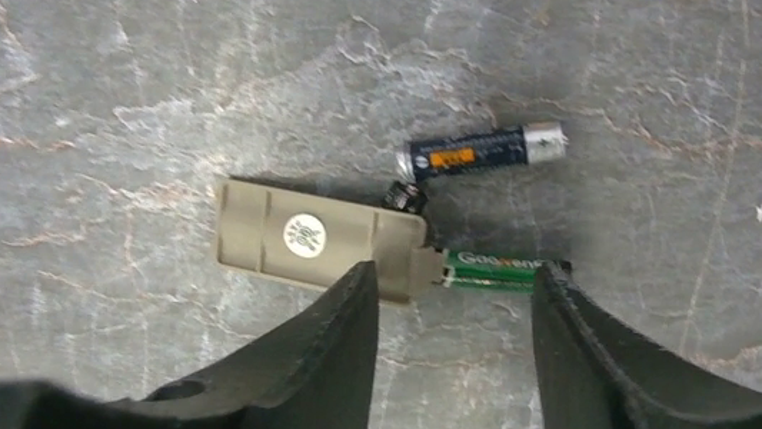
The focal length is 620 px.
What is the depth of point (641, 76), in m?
0.156
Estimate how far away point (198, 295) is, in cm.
17.0
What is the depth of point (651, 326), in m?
0.173
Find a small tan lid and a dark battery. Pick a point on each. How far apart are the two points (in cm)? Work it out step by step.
Small tan lid: at (293, 236), depth ~ 16.3 cm
Dark battery: at (521, 145), depth ~ 15.1 cm
Difference across the image ~ 6.3 cm
Depth difference = 16.3 - 15.1 = 1.2 cm
Total distance = sqrt(difference across the image**2 + depth difference**2) = sqrt(6.3**2 + 1.2**2) = 6.4 cm
